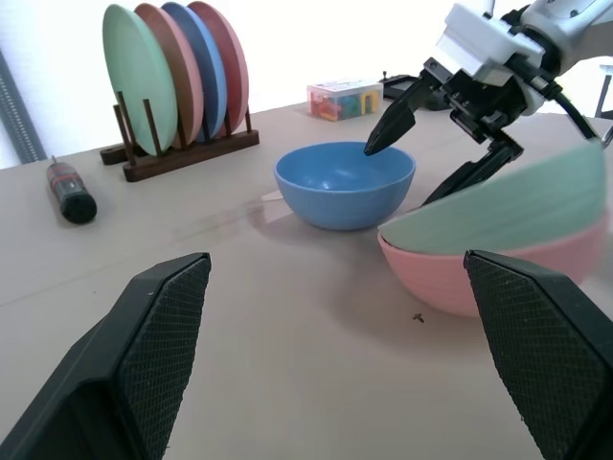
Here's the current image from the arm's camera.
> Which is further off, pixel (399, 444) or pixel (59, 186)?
pixel (59, 186)
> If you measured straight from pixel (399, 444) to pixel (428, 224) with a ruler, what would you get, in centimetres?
~11.6 centimetres
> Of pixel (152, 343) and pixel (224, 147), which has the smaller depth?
pixel (152, 343)
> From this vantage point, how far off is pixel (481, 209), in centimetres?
~20.8 centimetres
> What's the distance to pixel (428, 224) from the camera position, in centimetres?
~22.1 centimetres
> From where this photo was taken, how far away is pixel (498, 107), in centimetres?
~27.1 centimetres
